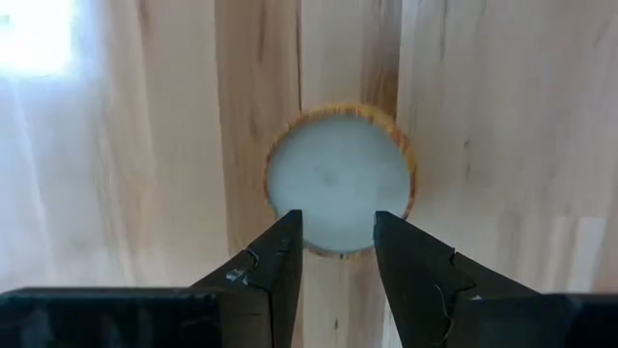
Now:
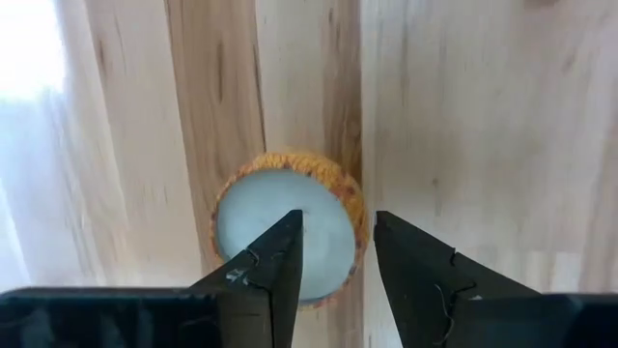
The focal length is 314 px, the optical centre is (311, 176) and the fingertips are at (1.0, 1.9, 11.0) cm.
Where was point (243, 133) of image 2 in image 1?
[281, 92]
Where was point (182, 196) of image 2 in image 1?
[214, 157]
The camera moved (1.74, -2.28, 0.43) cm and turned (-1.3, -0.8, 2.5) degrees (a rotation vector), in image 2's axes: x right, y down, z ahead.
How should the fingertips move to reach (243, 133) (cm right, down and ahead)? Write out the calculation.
Same point in image 1: (281, 92)
Lens distortion: small
With the camera's turn undone = (281, 92) rotated by (1.3, 0.8, -2.5) degrees = (281, 86)
Parallax in y = 86 - 133 = -47 px
Pixels from centre = 86 - 176 = -90 px
Depth = (focal length * move down - pixels from centre * move ahead) / parallax = (314 * (-2.28) - (-90) * 0.43) / (-47) = (-715.92 - (-38.7)) / (-47) = -677.22 / (-47) = 14.4 cm
Right of the camera = (x - centre x) * depth / focal length = (243 - 311) * 14.4 / 314 = -3.1 cm
Down from the camera = (y - centre y) * depth / focal length = (133 - 176) * 14.4 / 314 = -2.0 cm
Offset = (right, down, depth) - fingertips = (-3.1, -2.0, 14.4) - (1.0, 1.9, 11.0) = (-4.1, -3.9, 3.4) cm
Would closing now pinch that exact spot? no
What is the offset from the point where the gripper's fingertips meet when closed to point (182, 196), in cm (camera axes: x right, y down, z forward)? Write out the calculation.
Same point in image 1: (214, 157)
Lens distortion: small
With the camera's turn undone = (214, 157) rotated by (1.3, 0.8, -2.5) degrees = (218, 154)
Parallax in y = 154 - 196 = -42 px
Pixels from centre = 154 - 176 = -22 px
Depth = (focal length * move down - pixels from centre * move ahead) / parallax = (314 * (-2.28) - (-22) * 0.43) / (-42) = (-715.92 - (-9.46)) / (-42) = -706.46 / (-42) = 16.8 cm
Right of the camera = (x - centre x) * depth / focal length = (182 - 311) * 16.8 / 314 = -6.9 cm
Down from the camera = (y - centre y) * depth / focal length = (196 - 176) * 16.8 / 314 = 1.1 cm
Offset = (right, down, depth) - fingertips = (-6.9, 1.1, 16.8) - (1.0, 1.9, 11.0) = (-7.9, -0.8, 5.8) cm
Would closing now pinch that exact spot? no
